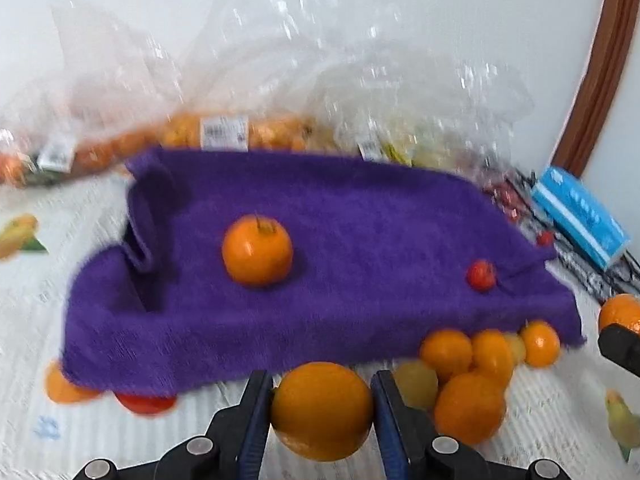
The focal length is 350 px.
<question>0.81 inches wide hole, the orange at 321,413 pass or not
Yes or no?</question>
<answer>No.</answer>
<question>which is deeper the small red fruit at 482,275 or the orange at 321,413</question>
<answer>Between the small red fruit at 482,275 and the orange at 321,413, the object deeper in the scene is the small red fruit.</answer>
<question>Tell me the distance from the camera to the purple towel.</question>
<answer>From the lens, the purple towel is about 11.4 inches away.</answer>
